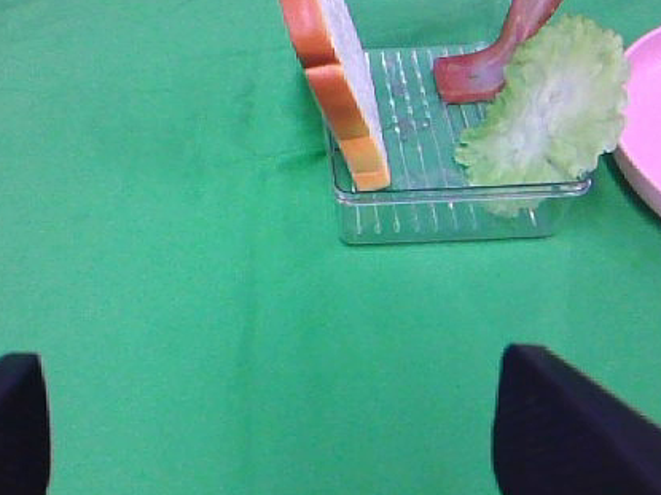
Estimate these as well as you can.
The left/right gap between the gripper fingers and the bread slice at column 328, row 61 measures 3.1 cm right.
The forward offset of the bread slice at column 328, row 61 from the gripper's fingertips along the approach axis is 24.6 cm.
